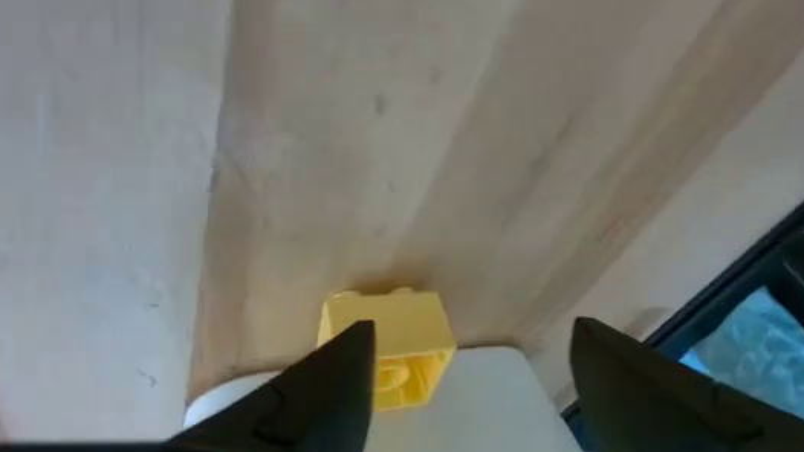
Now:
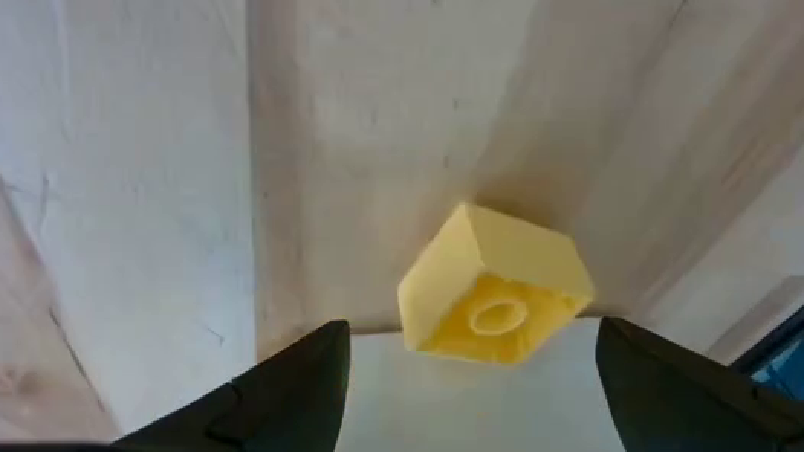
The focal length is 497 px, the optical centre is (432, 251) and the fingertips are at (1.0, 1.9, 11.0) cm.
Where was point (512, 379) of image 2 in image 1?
[414, 418]
